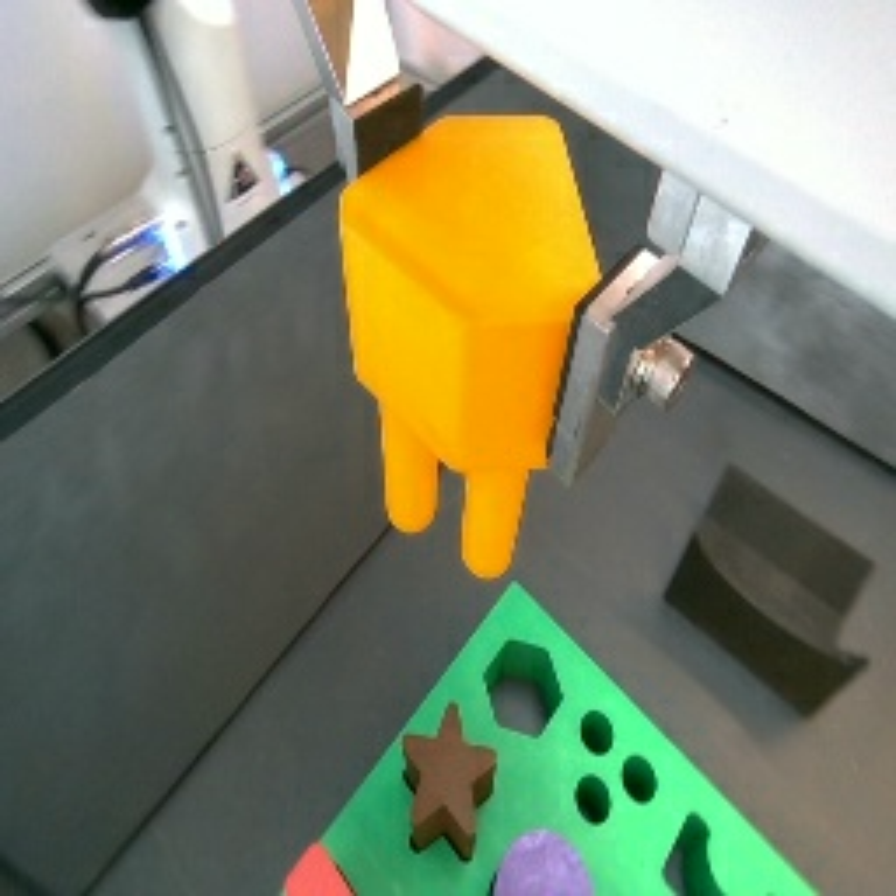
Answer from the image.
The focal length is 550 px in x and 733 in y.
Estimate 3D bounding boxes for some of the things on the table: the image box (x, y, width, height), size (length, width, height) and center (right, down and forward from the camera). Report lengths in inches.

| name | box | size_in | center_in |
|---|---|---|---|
| black curved block | [665, 469, 207, 245] | [4.6, 4.3, 2.5] | [10.1, 3.0, 17.1] |

